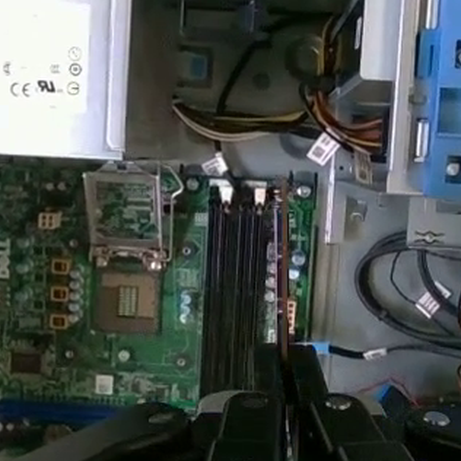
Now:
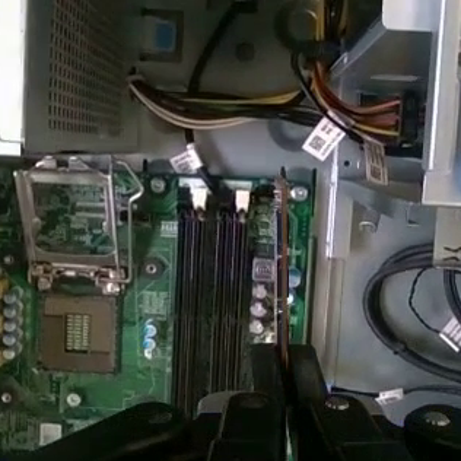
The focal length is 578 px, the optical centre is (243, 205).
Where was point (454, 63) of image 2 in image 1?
[406, 102]
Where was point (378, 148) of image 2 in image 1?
[365, 156]
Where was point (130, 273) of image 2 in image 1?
[170, 254]
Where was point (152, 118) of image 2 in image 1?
[188, 132]
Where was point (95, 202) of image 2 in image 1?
[142, 197]
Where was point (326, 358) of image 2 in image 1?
[325, 323]
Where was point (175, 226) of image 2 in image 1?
[206, 217]
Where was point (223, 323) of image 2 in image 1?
[244, 294]
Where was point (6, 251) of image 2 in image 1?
[71, 236]
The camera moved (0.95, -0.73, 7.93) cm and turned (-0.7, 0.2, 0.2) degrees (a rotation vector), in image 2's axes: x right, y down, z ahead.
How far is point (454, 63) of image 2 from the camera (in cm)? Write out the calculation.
In image 1: (406, 102)
Lens distortion: small
With the camera's turn undone = (406, 102) rotated by (0.7, -0.2, -0.2) degrees = (404, 94)
Parallax in x = 404 − 454 = -50 px
Pixels from centre = 404 − 243 = 161 px
Depth = (focal length × move right − pixels from centre × move ahead) / parallax = (578 × 0.95 − 161 × 7.93) / (-50) = (549.1 − 1276.73) / (-50) = -727.63 / (-50) = 14.6 cm
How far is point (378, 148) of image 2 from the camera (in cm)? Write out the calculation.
In image 1: (365, 156)
Lens distortion: small
With the camera's turn undone = (365, 156) rotated by (0.7, -0.2, -0.2) degrees = (363, 148)
Parallax in x = 363 − 378 = -15 px
Pixels from centre = 363 − 243 = 120 px
Depth = (focal length × move right − pixels from centre × move ahead) / parallax = (578 × 0.95 − 120 × 7.93) / (-15) = (549.1 − 951.6) / (-15) = -402.5 / (-15) = 26.8 cm
